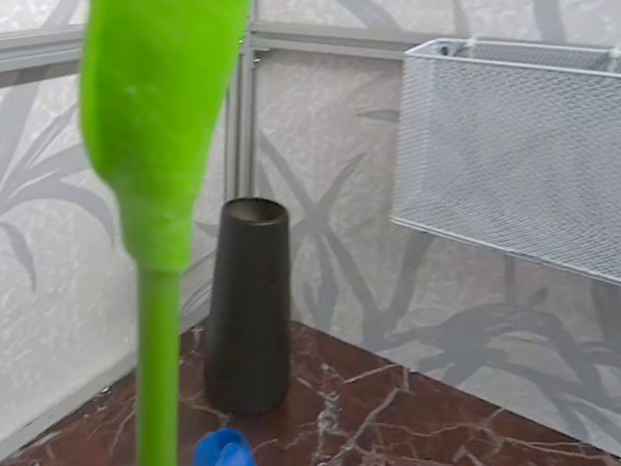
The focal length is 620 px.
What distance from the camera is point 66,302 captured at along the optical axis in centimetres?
69.3

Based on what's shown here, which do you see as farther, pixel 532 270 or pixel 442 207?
pixel 532 270

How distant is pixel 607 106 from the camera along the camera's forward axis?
2.251 feet

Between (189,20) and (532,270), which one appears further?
(532,270)

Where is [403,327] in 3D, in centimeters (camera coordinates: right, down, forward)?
(11.0, 11.1, 90.0)

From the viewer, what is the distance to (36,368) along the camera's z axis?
675 millimetres

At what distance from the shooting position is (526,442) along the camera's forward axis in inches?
29.72

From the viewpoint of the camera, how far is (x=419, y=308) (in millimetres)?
880

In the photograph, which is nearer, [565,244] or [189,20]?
[189,20]

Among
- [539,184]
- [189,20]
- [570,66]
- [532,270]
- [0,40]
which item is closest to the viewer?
[189,20]

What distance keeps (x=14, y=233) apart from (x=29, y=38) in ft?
0.653

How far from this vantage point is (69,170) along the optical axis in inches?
25.72

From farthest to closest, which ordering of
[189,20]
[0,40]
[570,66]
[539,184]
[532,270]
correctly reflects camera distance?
[532,270]
[539,184]
[570,66]
[0,40]
[189,20]

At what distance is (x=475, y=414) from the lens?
779 millimetres

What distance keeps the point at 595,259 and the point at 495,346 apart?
21.6 centimetres

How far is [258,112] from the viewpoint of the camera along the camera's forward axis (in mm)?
898

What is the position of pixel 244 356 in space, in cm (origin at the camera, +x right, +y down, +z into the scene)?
(-7.7, 12.1, 69.1)

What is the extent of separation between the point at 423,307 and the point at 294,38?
364mm

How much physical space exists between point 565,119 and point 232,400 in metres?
0.443

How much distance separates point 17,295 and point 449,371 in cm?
55.1

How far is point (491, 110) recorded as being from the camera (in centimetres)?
73.5

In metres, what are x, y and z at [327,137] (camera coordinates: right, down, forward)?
(0.015, -0.123, 0.865)

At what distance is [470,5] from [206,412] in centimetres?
51.6
